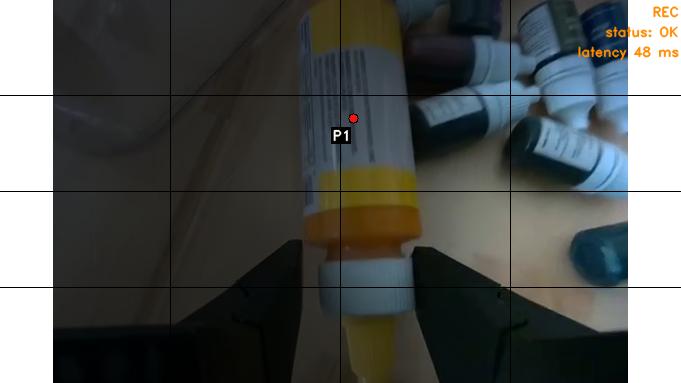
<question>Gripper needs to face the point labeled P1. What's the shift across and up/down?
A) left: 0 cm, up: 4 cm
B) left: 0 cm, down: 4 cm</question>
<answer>A</answer>
